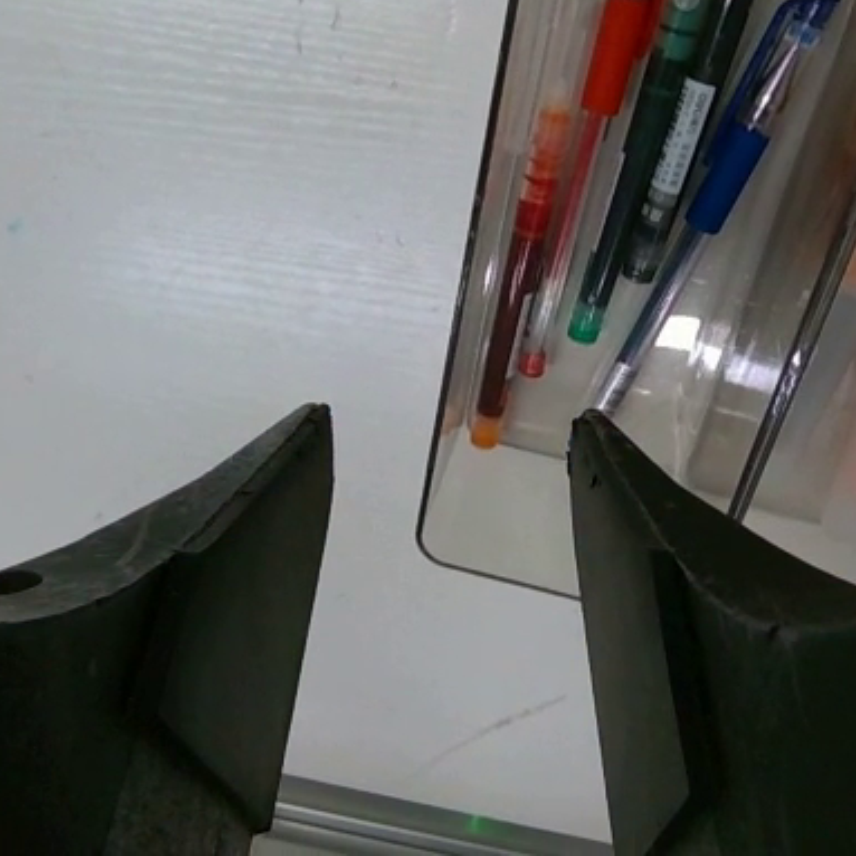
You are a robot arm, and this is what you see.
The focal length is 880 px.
Along the tool's pointing axis, how far past the tip is the blue pen at pixel (x=731, y=164) in millimeters? Reply in plain English.

The blue pen at pixel (x=731, y=164) lies ahead of the gripper tips, along the gripper axis, by 94 mm.

How far to the left or right of where the gripper is pointing is the dark pen at pixel (x=687, y=97) in millimeters? Reply in plain English.

The sideways correction needed to align the end effector with the dark pen at pixel (x=687, y=97) is 57 mm right.

Operator check: the blue pen at pixel (x=731, y=164) left or right of TCP? Reply in plain English.

Measured against the claw, the blue pen at pixel (x=731, y=164) lies right.

